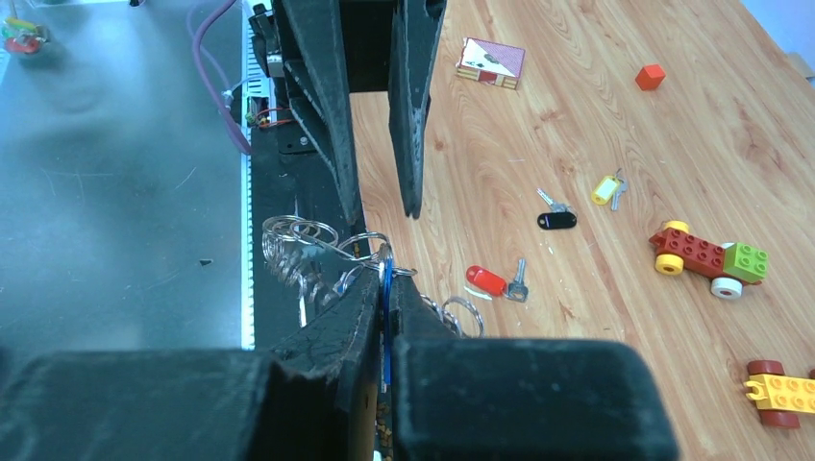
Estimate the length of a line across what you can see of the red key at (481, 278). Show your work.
Physical size ≈ 4.7 cm
Edges: (467, 271), (505, 291)
Apparent size = sqrt((505 - 467)^2 + (291 - 271)^2) = 43 px
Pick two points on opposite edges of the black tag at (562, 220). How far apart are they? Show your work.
Physical size ≈ 4.7 cm
Edges: (537, 220), (576, 220)
Apparent size = 576 - 537 = 39 px
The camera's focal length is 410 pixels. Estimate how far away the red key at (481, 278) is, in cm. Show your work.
Distance from the camera = focal length * physical size / apparent size = 410 * 4.7 / 43 = 44.8 cm
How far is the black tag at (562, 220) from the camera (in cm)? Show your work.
Distance from the camera = focal length * physical size / apparent size = 410 * 4.7 / 39 = 49.4 cm
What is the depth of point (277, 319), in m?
0.44
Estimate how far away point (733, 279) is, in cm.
45.2
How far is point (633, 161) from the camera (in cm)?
55.0
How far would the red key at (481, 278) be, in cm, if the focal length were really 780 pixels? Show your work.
Distance from the camera = focal length * physical size / apparent size = 780 * 4.7 / 43 = 85.3 cm
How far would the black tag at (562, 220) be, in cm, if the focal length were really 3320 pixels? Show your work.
Distance from the camera = focal length * physical size / apparent size = 3320 * 4.7 / 39 = 400.1 cm
